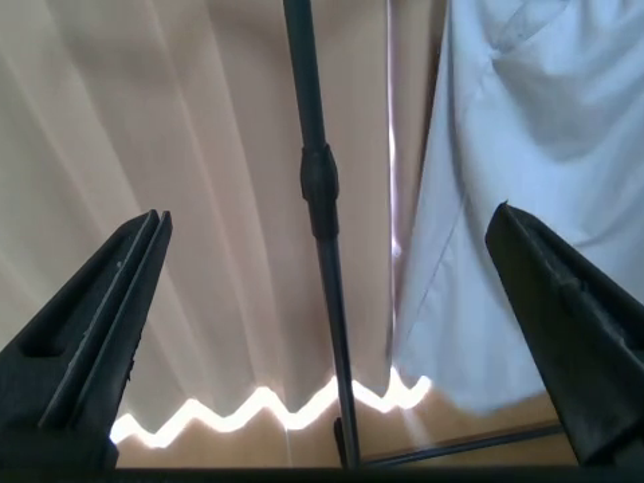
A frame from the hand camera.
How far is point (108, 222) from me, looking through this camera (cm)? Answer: 70 cm, roughly.
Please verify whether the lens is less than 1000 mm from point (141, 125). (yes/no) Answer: Yes.
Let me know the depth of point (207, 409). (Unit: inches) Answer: 43 in from the camera.
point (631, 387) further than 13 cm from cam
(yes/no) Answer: No.
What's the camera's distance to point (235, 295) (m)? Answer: Looks like 0.84 m.
